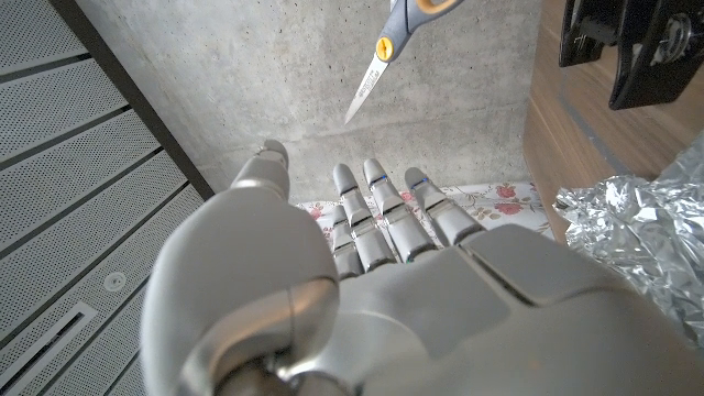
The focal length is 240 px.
For this image, is the foil at (637, 238) less than 0.2m away from the camera?
[A] No
[B] Yes
=> [A]
Need the closer of the surface at (138, 165) and the surface at (536, 41) to the camera.
[A] the surface at (138, 165)
[B] the surface at (536, 41)
=> [B]
How far is it from the surface at (186, 28) over to the foil at (637, 238)?
[A] 0.769m
[B] 0.467m
[C] 1.264m
[D] 2.080m
=> [C]
Compute the norm of the vector from the surface at (266, 109) to the surface at (536, 41).
[A] 0.572m
[B] 0.907m
=> [B]
How far off is the surface at (407, 131) from the surface at (79, 143)?
[A] 0.613m
[B] 0.884m
[C] 1.276m
[D] 1.842m
=> [C]
Taking 2m as the threshold, is the surface at (266, 109) beyond it from the camera?
[A] Yes
[B] No
=> [B]
What depth would a depth sensor at the camera report for the surface at (79, 143)?
[A] 0.967m
[B] 0.497m
[C] 1.879m
=> [A]
